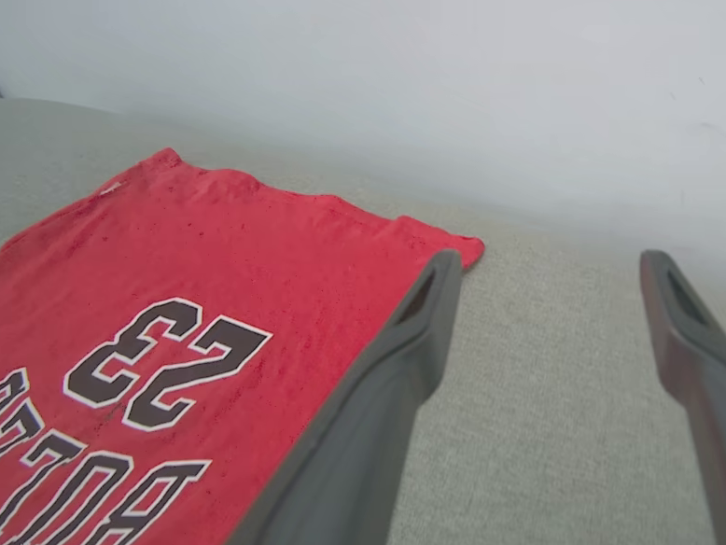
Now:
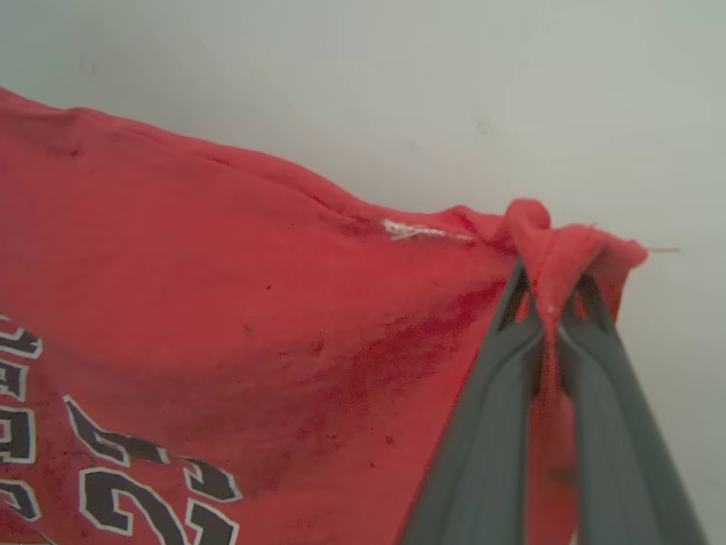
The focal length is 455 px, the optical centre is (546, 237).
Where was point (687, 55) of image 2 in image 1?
out of view
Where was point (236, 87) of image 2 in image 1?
out of view
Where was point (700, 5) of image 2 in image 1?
out of view
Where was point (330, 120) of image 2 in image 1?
out of view
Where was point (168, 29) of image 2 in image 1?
out of view
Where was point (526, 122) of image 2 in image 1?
out of view
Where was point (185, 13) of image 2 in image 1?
out of view
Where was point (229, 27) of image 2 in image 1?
out of view
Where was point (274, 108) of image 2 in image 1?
out of view
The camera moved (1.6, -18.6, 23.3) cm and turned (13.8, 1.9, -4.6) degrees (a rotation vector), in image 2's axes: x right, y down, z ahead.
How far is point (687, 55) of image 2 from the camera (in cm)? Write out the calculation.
In image 1: out of view, so can't triangulate
Depth ≈ 20.3 cm
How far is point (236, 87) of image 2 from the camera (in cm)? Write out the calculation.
In image 1: out of view, so can't triangulate
Depth ≈ 27.2 cm
